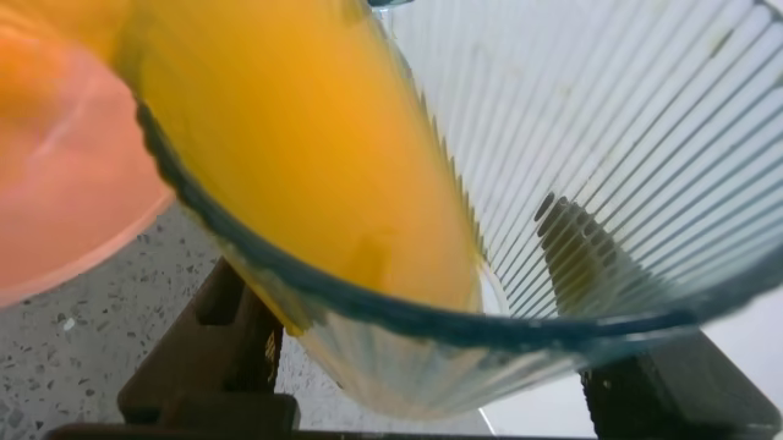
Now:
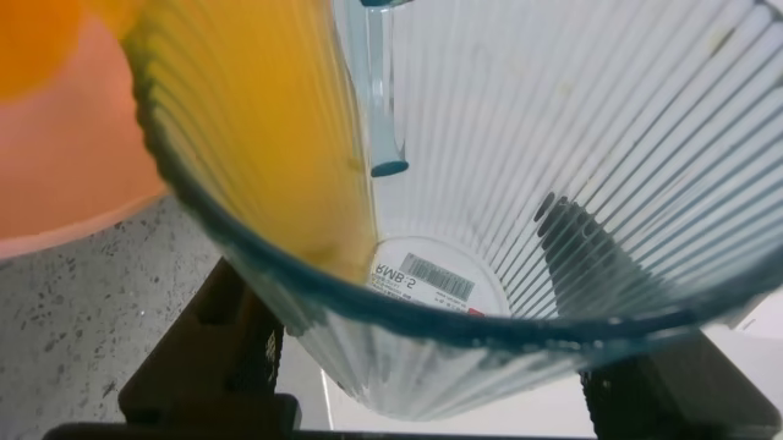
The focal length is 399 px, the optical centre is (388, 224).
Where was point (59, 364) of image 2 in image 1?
hidden
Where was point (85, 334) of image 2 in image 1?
hidden
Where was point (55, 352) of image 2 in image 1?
hidden
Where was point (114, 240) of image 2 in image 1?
[191, 283]
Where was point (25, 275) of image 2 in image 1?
[123, 329]
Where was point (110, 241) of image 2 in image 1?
[188, 284]
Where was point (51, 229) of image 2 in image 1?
[26, 280]
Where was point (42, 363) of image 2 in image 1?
hidden
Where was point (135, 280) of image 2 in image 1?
hidden
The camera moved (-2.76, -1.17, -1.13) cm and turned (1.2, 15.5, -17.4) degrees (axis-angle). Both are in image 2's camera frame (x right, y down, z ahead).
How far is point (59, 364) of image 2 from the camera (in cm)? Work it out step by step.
Match in image 1: hidden, so can't triangulate
Depth ≈ 14.6 cm
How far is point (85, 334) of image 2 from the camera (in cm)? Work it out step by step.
Match in image 1: hidden, so can't triangulate
Depth ≈ 15.5 cm
